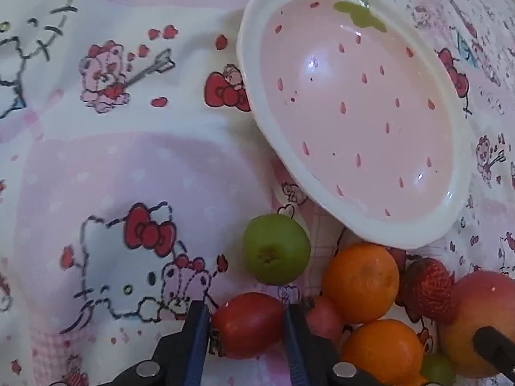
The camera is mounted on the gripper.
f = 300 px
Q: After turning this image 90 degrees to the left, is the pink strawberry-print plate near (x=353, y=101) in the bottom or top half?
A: top
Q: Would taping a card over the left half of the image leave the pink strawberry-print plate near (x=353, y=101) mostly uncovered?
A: yes
